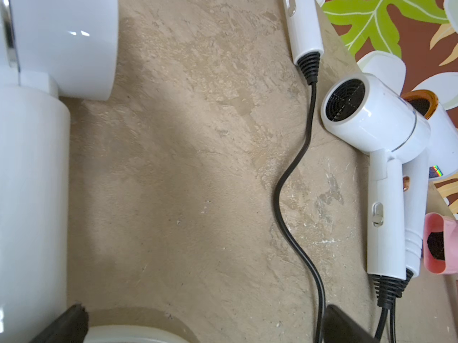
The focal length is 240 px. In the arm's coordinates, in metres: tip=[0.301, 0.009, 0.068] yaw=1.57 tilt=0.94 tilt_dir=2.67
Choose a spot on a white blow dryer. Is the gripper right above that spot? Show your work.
White blow dryer: pixel (367, 116)
Spot straight below the gripper: (155, 305)
Offset right in the image ≈ 0.195 m
Offset up in the image ≈ 0.158 m
Image right, in the arm's axes = (cos(yaw), sin(yaw)) = (cos(1.57), sin(1.57)) = (0.001, 1.000)
Image up, in the arm's axes = (-sin(yaw), cos(yaw)) = (-1.000, 0.001)
Move = offset right × image right + offset up × image up = 0.195 × (0.001, 1.000) + 0.158 × (-1.000, 0.001) = (-0.158, 0.195) m
Target = tip + move = (0.301, 0.009) + (-0.158, 0.195) = (0.143, 0.204) m
Length of the move = √((-0.158)² + 0.195²) = 0.251 m
Lined up (within 0.02 m)? 0.251 ≥ 0.02, so no
